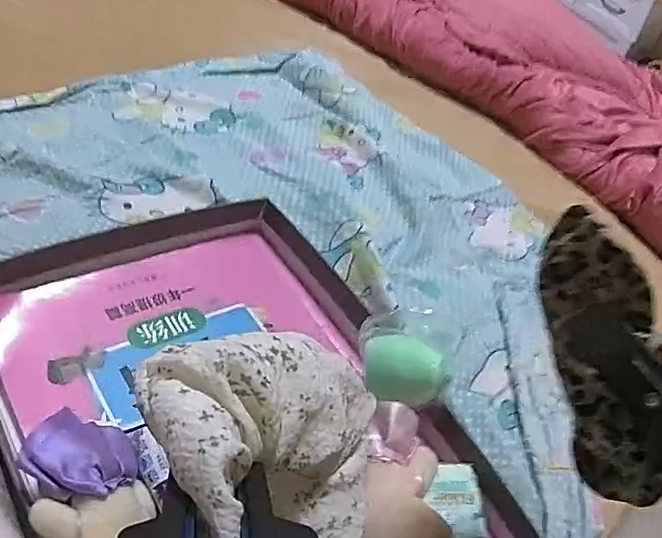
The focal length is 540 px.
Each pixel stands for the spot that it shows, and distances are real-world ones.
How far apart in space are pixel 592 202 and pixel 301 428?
675mm

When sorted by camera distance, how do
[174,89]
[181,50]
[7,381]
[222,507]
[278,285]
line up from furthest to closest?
1. [181,50]
2. [174,89]
3. [278,285]
4. [7,381]
5. [222,507]

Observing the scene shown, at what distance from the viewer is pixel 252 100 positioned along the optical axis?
57.1 cm

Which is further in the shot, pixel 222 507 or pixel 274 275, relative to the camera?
pixel 274 275

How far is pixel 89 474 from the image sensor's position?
0.19m

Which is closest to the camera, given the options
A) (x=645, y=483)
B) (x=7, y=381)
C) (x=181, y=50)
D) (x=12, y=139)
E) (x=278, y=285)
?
(x=645, y=483)

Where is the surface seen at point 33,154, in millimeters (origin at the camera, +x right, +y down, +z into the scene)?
(-249, -106, 406)

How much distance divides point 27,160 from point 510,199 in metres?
0.47

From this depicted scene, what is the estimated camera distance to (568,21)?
884mm

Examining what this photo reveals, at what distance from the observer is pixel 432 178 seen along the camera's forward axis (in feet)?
1.75

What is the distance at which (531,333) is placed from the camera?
42.1cm

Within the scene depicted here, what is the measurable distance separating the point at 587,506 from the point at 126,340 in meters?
0.33

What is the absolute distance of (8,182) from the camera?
378mm

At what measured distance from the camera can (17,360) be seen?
0.857 feet

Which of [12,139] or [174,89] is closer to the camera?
[12,139]

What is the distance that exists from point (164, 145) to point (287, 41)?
365 millimetres

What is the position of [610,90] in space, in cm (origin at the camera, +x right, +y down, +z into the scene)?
(49.5, -31.6, 81.1)

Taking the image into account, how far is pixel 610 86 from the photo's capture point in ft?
2.70

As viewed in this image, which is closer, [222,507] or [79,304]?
[222,507]

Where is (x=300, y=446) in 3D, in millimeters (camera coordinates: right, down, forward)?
(-6, 40, 118)

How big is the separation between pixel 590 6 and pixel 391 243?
183.5cm

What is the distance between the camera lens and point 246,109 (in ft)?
1.80

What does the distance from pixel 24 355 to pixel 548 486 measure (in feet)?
1.13
